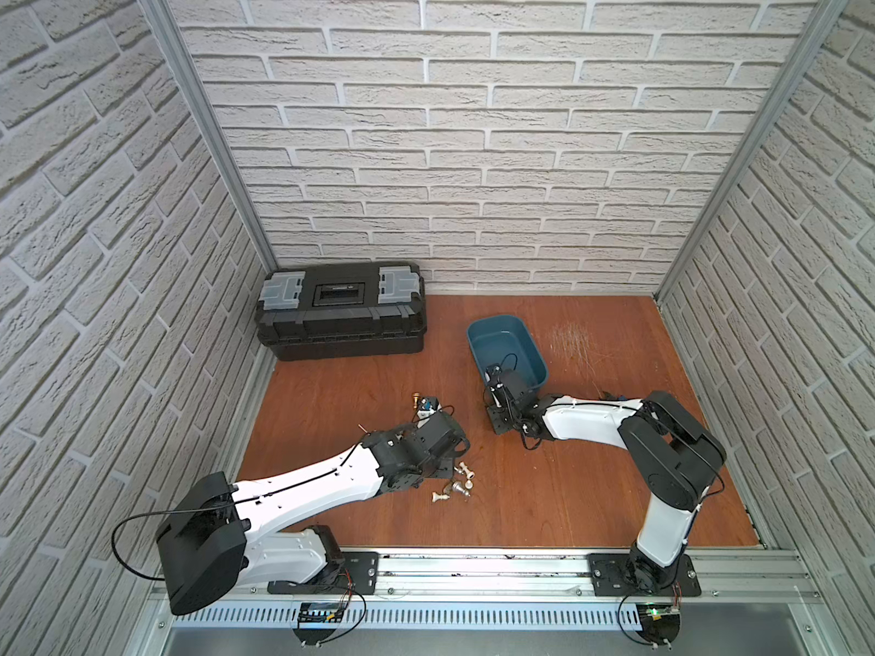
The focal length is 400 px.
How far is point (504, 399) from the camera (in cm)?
77.5
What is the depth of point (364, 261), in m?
1.19
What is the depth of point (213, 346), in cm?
90.9
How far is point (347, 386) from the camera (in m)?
1.03
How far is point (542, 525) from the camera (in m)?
0.82
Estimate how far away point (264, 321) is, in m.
0.94
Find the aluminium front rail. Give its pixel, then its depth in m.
(413, 577), 0.770 m
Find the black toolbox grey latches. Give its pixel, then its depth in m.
(356, 310), 0.954 m
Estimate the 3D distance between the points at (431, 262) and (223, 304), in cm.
55.8
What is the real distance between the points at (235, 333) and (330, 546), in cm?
60.0
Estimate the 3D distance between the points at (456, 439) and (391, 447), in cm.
10.7
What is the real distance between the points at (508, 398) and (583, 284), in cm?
63.6
